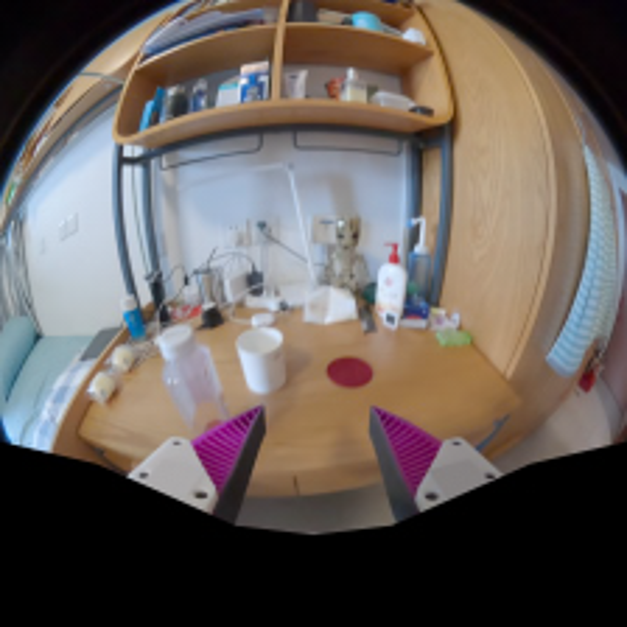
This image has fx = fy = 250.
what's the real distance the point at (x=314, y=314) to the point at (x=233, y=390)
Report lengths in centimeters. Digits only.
27.0
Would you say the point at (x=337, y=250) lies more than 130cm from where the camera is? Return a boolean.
false
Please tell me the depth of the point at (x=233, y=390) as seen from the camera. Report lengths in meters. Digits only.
0.401
